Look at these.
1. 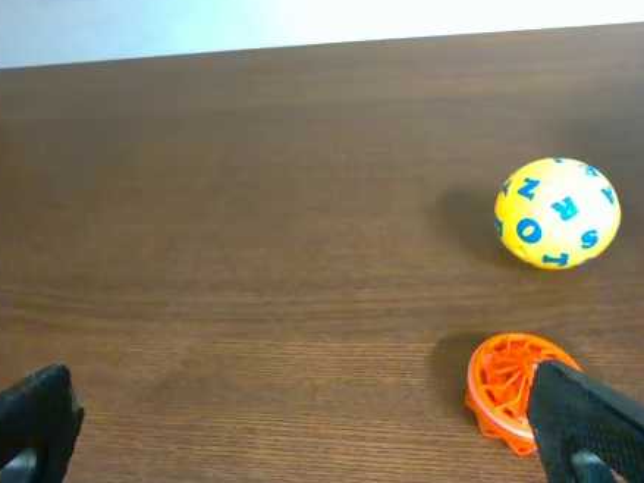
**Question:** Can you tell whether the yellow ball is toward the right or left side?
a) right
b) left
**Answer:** a

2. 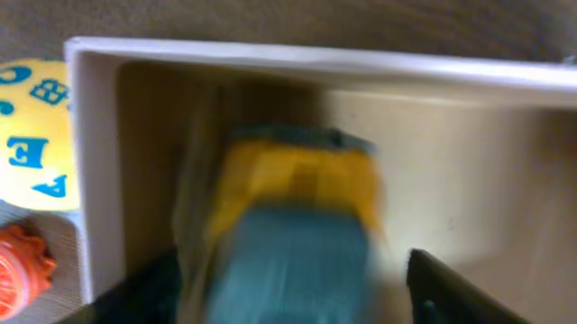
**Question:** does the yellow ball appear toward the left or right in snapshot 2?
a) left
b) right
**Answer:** a

